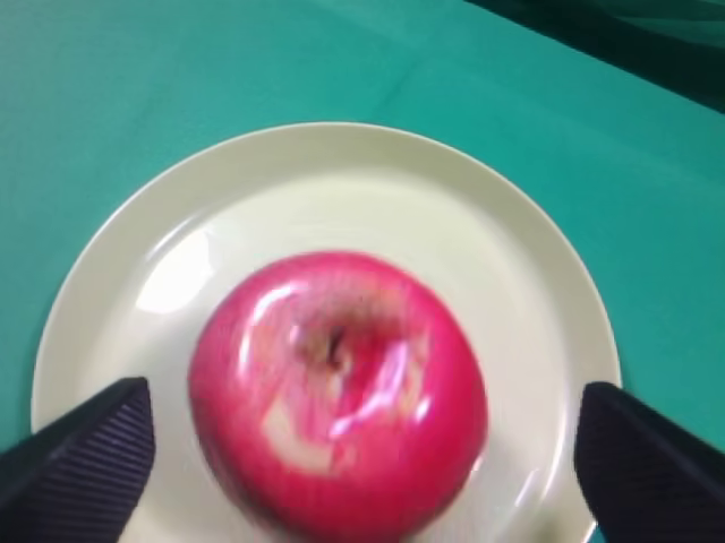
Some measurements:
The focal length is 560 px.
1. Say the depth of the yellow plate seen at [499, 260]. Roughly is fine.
9 in.
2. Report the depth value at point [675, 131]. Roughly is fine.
10 in.
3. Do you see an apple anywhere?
Yes.
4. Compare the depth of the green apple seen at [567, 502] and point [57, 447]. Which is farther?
I can't find the green apple in this picture.
